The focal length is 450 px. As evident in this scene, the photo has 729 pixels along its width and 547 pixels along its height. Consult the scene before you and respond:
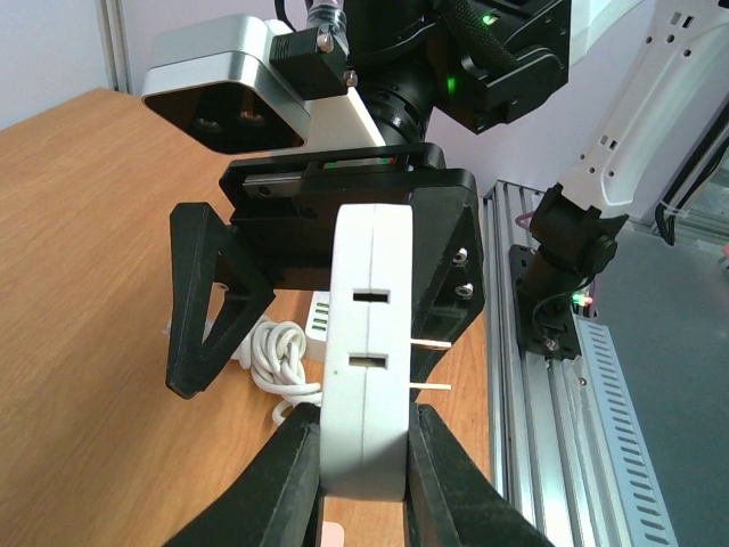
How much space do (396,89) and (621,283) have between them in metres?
0.550

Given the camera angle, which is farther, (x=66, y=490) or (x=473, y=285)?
(x=66, y=490)

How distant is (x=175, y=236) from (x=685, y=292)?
2.353ft

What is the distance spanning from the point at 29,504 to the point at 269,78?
12.98 inches

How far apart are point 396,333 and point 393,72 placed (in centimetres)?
17.8

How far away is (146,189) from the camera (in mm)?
583

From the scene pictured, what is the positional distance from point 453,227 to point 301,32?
2.94 inches

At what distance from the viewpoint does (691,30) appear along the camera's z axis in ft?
1.135

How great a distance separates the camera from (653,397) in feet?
1.550

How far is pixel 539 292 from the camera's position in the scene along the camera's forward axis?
52.7cm

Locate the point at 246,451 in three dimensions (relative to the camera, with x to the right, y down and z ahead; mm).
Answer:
(-90, 142, 348)

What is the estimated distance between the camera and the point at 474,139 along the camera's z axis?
2.525 ft

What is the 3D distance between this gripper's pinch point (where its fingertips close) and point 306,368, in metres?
0.334

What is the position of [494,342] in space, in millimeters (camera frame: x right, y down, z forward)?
(150, 81, 498)

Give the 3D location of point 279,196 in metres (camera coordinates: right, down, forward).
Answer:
(-0.035, -0.032, 0.194)

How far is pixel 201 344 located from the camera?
177 millimetres

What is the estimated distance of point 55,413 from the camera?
341 millimetres

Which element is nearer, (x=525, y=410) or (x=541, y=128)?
(x=525, y=410)

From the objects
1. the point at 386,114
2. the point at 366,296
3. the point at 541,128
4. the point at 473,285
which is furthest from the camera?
the point at 541,128

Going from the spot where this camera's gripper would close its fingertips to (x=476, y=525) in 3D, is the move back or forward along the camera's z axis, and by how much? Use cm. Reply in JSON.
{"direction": "back", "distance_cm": 4.4}

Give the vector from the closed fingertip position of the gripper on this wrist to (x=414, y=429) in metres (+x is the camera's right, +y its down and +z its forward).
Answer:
(0.009, -0.006, -0.017)

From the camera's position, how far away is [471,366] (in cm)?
46.2

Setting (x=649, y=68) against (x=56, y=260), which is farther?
(x=56, y=260)

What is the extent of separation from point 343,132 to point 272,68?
48 millimetres

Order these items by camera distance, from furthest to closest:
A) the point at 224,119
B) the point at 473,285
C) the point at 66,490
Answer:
the point at 66,490 → the point at 473,285 → the point at 224,119

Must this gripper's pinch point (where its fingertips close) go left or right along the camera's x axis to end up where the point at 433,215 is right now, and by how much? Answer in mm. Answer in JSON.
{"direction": "right", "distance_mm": 24}

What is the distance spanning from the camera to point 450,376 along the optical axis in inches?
17.57
